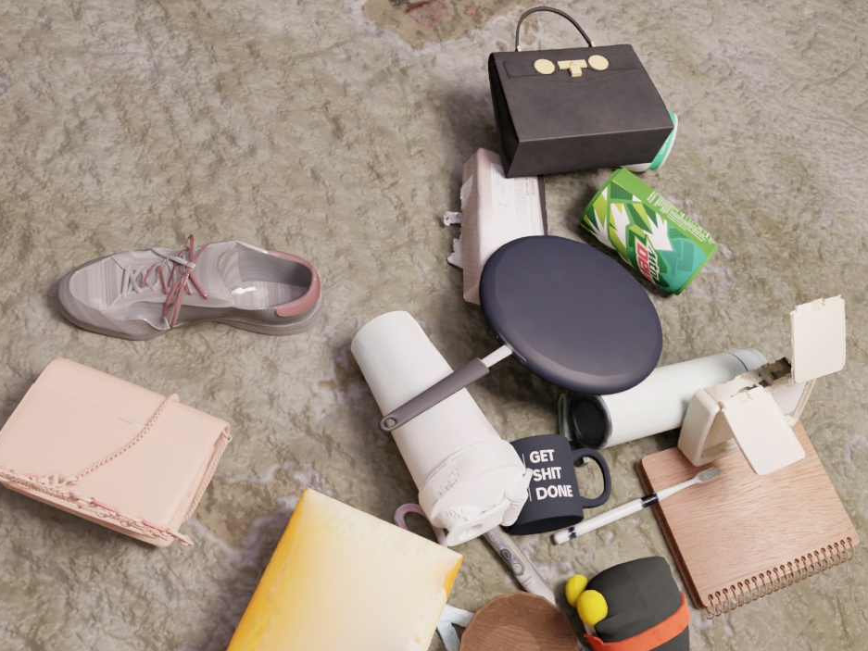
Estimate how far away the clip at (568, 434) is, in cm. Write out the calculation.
Opposite edges: (558, 395), (581, 467)
Actual size across the line of sight ~ 7.7 cm
Apparent size = sqrt((581 - 558)**2 + (467 - 395)**2) = 76 px
Focal length ~ 850 px
Depth = focal length * actual size / apparent size = 850 * 7.7 / 76 = 86.1 cm
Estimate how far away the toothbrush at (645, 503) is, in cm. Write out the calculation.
Opposite edges: (551, 541), (720, 469)
Actual size across the line of sight ~ 18.1 cm
Apparent size = sqrt((720 - 551)**2 + (541 - 469)**2) = 184 px
Depth = focal length * actual size / apparent size = 850 * 18.1 / 184 = 83.6 cm
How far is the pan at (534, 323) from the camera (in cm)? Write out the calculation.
Opposite edges: (386, 414), (656, 366)
Actual size across the line of sight ~ 25.7 cm
Apparent size = sqrt((656 - 386)**2 + (414 - 366)**2) = 274 px
Depth = focal length * actual size / apparent size = 850 * 25.7 / 274 = 79.7 cm
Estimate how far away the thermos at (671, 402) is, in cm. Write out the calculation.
Opposite edges: (571, 425), (767, 361)
Actual size across the line of sight ~ 21.5 cm
Apparent size = sqrt((767 - 571)**2 + (425 - 361)**2) = 206 px
Depth = focal length * actual size / apparent size = 850 * 21.5 / 206 = 88.7 cm
